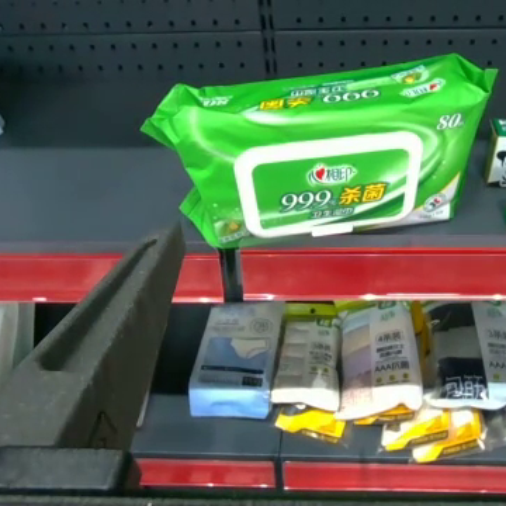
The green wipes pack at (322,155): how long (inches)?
7.4 in
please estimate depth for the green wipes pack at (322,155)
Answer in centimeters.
29.4 cm
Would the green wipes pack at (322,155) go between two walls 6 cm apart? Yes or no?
no
